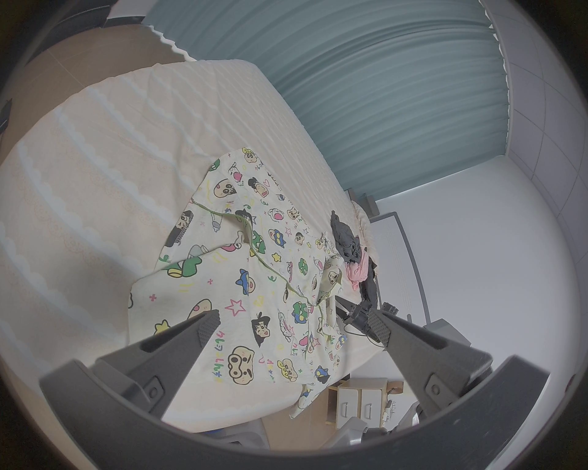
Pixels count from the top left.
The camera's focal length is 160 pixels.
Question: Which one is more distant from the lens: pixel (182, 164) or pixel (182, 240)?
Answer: Pixel (182, 164).

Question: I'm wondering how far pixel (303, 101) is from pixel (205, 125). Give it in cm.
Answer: 128.1 cm.

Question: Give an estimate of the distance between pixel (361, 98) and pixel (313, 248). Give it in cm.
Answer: 143.6 cm.

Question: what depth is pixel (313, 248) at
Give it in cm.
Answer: 51.5 cm.

